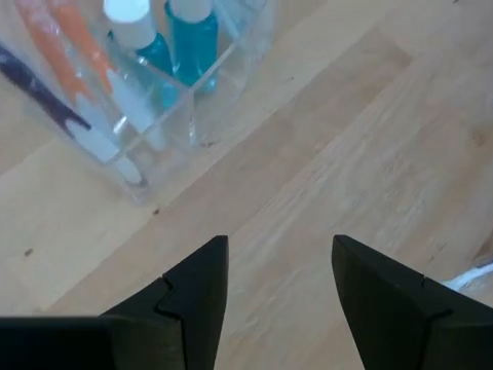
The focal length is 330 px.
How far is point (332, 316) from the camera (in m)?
0.226
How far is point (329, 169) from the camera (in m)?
0.257
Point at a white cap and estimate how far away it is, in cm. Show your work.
Pixel: (139, 34)
Opposite edges: (111, 24), (155, 24)
Size in pixels = 155 − 111 = 44 px
Real size ≈ 2.2 cm
Distance = focal length × real size ÷ size in pixels = 330 × 2.2 ÷ 44 = 16.5 cm
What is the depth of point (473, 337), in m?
0.048
